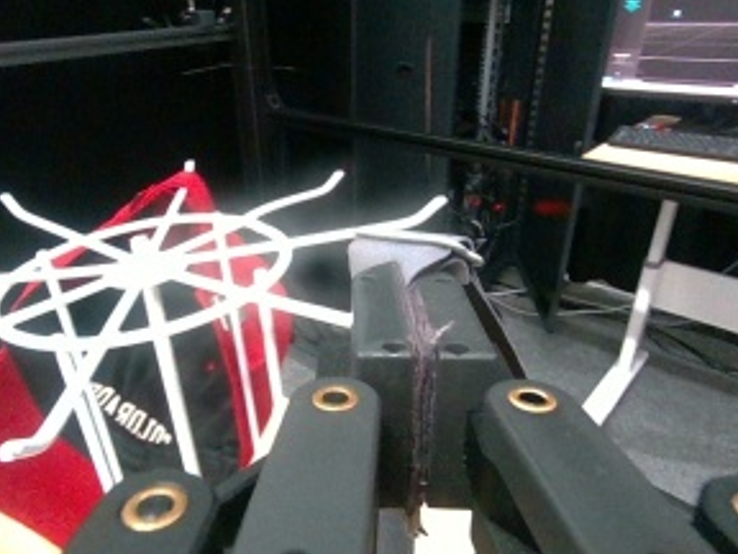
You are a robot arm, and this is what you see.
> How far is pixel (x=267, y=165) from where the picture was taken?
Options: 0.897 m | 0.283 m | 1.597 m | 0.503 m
1.597 m
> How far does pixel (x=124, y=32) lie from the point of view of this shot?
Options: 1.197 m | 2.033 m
1.197 m
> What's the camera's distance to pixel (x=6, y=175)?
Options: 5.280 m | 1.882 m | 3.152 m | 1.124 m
1.124 m
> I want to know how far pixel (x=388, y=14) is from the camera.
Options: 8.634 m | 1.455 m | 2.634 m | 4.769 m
1.455 m
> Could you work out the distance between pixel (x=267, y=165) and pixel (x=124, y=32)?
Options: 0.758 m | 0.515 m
0.515 m
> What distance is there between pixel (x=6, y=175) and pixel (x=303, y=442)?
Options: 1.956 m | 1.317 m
1.317 m
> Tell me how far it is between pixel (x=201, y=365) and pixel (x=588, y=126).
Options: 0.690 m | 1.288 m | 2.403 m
1.288 m
